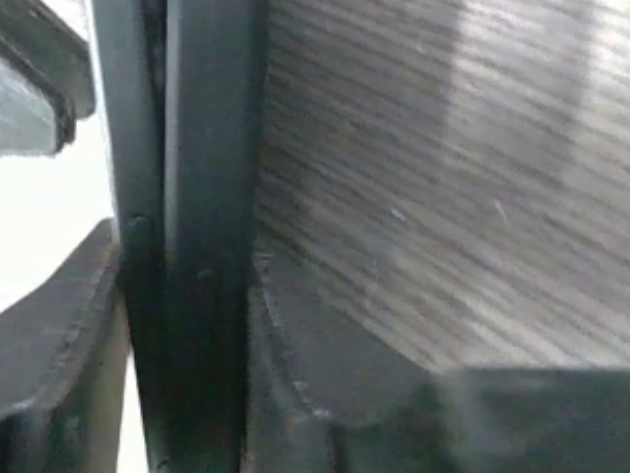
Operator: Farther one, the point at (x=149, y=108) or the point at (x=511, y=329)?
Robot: The point at (x=511, y=329).
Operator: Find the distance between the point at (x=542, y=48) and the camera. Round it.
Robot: Around 12 cm.
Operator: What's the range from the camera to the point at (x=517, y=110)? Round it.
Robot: Around 12 cm.
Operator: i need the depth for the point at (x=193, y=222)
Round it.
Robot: Around 11 cm.
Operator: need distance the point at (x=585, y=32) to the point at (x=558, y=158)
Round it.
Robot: Around 2 cm.
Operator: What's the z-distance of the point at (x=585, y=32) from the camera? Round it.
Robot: Around 11 cm.
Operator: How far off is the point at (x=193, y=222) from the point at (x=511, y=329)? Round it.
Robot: Around 6 cm.
